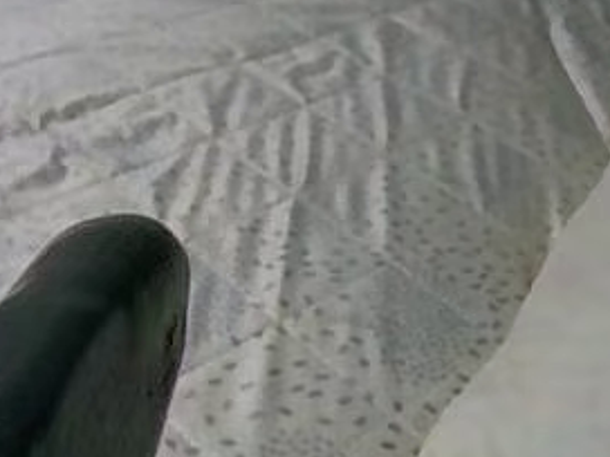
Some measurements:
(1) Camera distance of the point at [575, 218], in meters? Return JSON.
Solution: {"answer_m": 0.549}
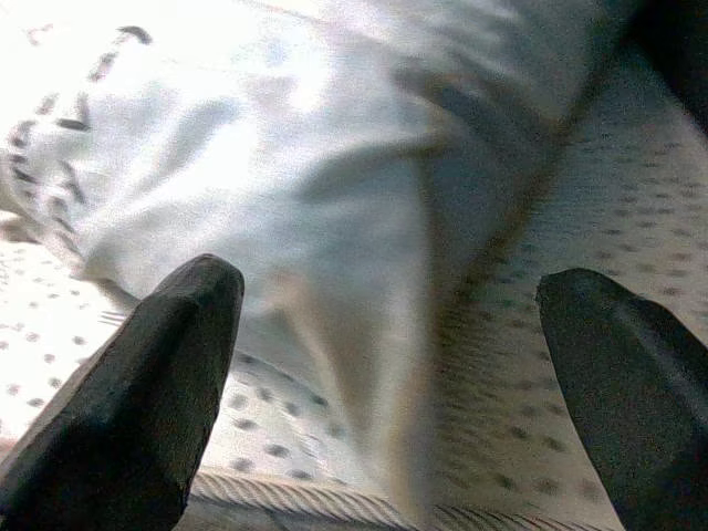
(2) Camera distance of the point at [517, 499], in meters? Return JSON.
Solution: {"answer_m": 0.183}
